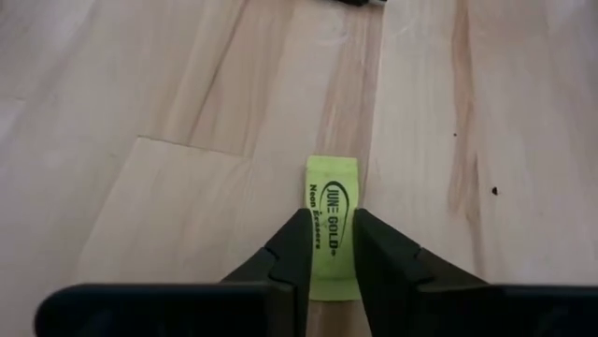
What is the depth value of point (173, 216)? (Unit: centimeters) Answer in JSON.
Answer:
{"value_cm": 9.1}
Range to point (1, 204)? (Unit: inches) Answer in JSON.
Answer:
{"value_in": 3.6}
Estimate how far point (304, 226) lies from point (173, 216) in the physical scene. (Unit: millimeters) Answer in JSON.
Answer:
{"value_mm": 39}
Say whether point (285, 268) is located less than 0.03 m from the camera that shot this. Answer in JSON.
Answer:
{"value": false}
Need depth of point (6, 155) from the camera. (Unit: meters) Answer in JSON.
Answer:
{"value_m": 0.096}
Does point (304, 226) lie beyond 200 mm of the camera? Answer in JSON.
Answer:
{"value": false}
